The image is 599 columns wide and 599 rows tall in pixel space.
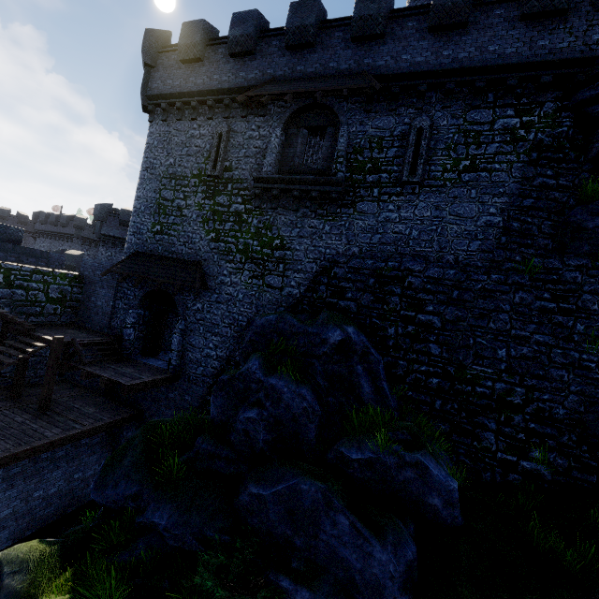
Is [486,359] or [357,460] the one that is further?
[486,359]

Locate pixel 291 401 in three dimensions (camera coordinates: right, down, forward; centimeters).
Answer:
(-22, 287, 846)

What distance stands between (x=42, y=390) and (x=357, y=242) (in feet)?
48.2

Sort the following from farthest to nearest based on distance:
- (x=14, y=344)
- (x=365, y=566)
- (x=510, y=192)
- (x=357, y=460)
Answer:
(x=14, y=344) > (x=510, y=192) > (x=357, y=460) > (x=365, y=566)

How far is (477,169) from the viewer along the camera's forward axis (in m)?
11.0

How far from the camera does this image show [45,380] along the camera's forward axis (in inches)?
501

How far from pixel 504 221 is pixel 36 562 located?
16.8 metres

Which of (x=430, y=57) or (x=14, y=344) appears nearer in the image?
(x=430, y=57)

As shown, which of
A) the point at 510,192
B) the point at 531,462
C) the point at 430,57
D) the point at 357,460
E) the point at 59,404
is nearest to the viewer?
the point at 357,460

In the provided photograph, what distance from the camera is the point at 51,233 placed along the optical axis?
47.4m

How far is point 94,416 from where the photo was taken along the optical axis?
1355 centimetres

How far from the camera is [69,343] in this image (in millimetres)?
13320

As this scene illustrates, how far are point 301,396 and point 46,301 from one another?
1531 cm

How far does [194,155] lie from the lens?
15.4m

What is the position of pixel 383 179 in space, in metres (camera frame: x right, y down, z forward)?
(3.39, -4.86, 12.11)

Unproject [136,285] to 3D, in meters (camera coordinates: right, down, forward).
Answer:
(-8.05, -0.67, 14.77)

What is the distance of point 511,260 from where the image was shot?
10242 millimetres

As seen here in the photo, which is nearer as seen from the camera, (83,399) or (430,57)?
(430,57)

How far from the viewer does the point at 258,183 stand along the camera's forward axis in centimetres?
1352

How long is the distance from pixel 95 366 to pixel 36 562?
734 centimetres

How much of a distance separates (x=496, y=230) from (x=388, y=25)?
9410 mm

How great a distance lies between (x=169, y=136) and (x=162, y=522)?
17131 mm

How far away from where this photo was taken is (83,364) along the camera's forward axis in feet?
42.7
